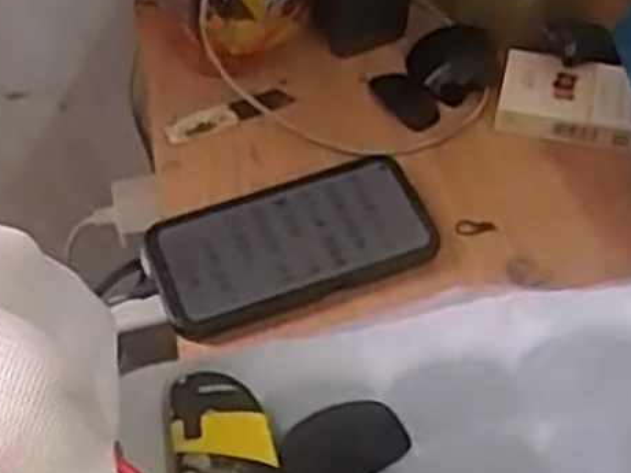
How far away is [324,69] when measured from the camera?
0.717 meters

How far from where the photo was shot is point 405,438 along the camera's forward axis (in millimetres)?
431

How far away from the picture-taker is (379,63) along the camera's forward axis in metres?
0.721

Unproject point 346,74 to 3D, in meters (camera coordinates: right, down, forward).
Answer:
(0.021, -0.112, 0.721)

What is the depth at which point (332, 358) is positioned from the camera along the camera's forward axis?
44.1 cm

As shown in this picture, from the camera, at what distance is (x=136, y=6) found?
756mm

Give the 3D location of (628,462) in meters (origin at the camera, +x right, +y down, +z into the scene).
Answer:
(0.123, 0.089, 0.424)

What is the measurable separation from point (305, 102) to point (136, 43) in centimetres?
15.8

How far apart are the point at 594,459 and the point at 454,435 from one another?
0.055 metres

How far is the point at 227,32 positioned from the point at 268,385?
0.309 m

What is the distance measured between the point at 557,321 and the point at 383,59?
0.309 m

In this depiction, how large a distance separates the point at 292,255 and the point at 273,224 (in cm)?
2.4

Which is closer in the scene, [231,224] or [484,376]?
[484,376]

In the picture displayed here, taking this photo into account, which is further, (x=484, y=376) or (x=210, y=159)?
(x=210, y=159)

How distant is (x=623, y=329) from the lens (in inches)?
18.05

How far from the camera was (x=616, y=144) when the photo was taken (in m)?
0.667

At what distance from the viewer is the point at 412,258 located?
0.621 m

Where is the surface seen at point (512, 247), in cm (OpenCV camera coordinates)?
(11.7, 0.6, 63.7)

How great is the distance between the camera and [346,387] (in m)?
0.437
